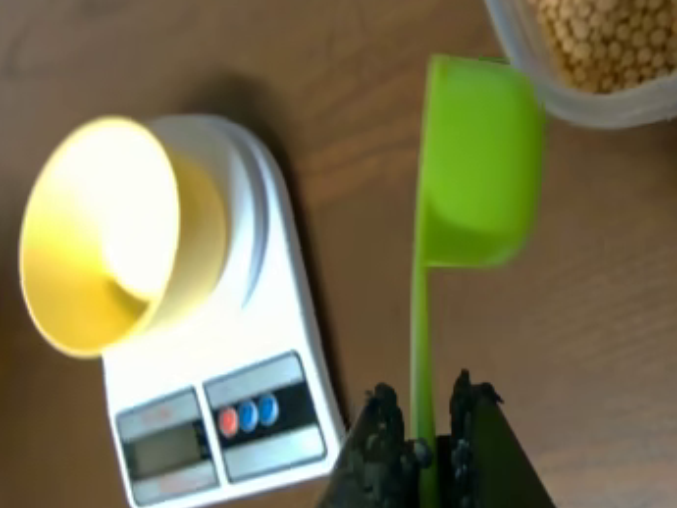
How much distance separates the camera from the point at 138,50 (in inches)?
18.62

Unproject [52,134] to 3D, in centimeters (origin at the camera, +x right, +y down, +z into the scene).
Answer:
(-22.1, -9.4, 51.9)

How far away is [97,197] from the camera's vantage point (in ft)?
1.218

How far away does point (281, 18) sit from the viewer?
39.8cm

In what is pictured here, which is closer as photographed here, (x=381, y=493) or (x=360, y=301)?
(x=381, y=493)

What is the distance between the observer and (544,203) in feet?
0.948

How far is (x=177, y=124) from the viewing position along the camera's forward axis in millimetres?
379

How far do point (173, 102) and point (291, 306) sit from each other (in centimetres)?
19.1

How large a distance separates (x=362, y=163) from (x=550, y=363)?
0.147 metres

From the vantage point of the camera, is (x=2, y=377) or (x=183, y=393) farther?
(x=2, y=377)

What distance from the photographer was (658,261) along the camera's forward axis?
0.257 metres

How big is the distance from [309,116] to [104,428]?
0.243 m

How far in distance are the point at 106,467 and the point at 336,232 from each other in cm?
22.3

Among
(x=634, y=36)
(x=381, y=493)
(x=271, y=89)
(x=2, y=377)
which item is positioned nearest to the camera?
(x=381, y=493)

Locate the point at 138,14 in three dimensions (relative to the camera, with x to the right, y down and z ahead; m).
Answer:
(-0.146, -0.177, 0.478)

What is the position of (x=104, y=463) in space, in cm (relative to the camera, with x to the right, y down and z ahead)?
(-14.8, 13.4, 43.4)

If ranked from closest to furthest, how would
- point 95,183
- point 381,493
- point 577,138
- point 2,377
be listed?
point 381,493
point 577,138
point 95,183
point 2,377

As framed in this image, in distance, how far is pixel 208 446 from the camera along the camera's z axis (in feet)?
1.185

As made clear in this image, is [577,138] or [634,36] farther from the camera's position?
[577,138]

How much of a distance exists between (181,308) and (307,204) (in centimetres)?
9.1

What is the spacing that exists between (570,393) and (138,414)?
0.248 meters

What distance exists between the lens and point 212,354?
360 mm

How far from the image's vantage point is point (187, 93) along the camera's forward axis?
0.437m
